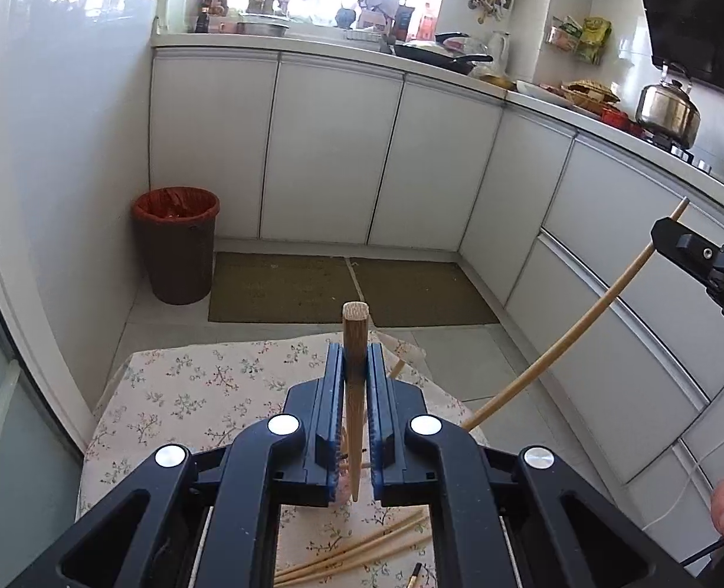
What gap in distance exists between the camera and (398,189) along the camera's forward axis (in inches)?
49.30

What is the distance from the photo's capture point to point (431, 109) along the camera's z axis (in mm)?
1088

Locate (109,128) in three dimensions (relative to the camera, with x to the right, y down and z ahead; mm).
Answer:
(-594, -376, 635)

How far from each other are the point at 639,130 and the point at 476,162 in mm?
629

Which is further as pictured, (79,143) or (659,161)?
(659,161)

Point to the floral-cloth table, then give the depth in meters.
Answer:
(180, 400), 0.493 meters

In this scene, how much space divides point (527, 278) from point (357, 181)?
65.2 cm

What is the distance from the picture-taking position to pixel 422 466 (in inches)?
2.96

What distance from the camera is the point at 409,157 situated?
46.59 inches

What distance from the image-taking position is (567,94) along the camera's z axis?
44.56 inches

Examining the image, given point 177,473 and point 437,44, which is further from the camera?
point 437,44

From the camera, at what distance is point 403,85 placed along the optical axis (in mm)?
1019

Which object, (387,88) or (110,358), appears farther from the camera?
(387,88)

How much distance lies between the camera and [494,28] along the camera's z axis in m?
1.36

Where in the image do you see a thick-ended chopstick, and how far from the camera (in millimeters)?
(354,400), 130 millimeters

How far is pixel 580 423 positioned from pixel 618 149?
74.5 centimetres

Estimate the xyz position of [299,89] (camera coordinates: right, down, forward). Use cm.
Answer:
(-18.9, -61.4, 96.2)

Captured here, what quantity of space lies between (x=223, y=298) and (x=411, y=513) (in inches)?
34.56

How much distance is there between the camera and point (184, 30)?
93.8cm
